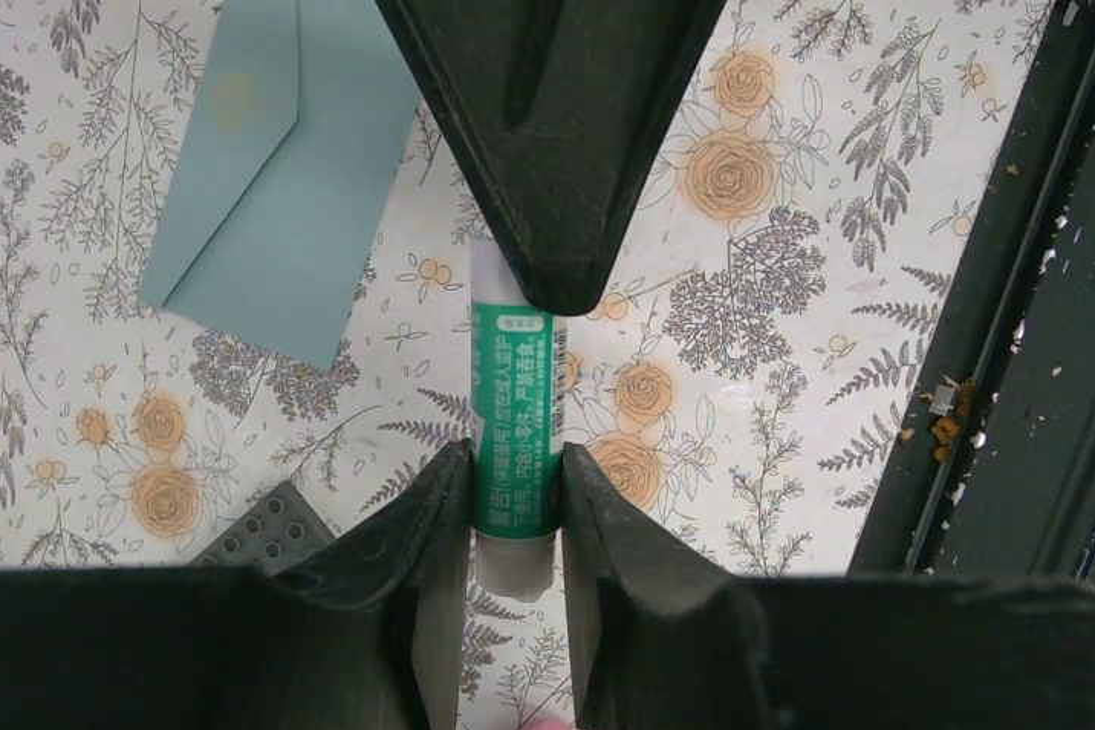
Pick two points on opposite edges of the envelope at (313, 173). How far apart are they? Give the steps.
Real size ~ 11.0 cm
Endpoints: (185, 132), (388, 197)
Size in the image = sqrt((388 - 185)**2 + (197 - 132)**2) = 213 px
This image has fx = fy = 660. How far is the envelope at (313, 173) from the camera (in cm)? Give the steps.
Depth = focal length * real size / size in the image = 660 * 11.0 / 213 = 34.1 cm
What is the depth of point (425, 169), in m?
0.316
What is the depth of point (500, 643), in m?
0.327
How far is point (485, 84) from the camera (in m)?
0.102
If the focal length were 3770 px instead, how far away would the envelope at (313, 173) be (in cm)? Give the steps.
Depth = focal length * real size / size in the image = 3770 * 11.0 / 213 = 194.7 cm
